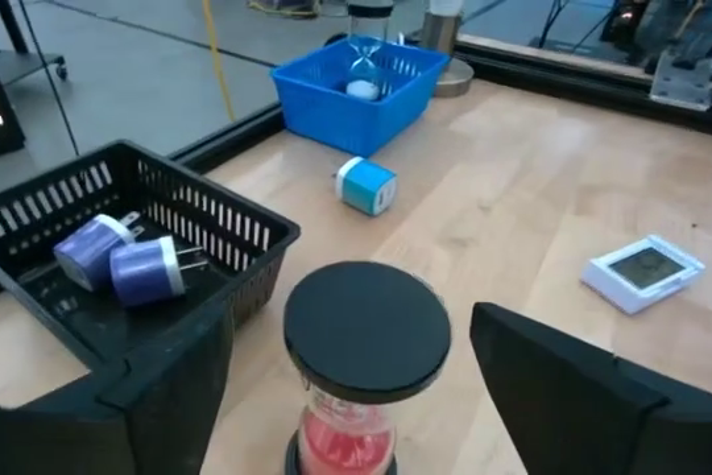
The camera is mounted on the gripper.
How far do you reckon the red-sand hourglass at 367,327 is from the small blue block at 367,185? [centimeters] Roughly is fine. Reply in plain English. Roughly 20 centimeters.
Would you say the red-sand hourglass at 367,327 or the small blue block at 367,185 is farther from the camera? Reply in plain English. The small blue block.
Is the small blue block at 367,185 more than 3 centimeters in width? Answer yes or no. Yes.
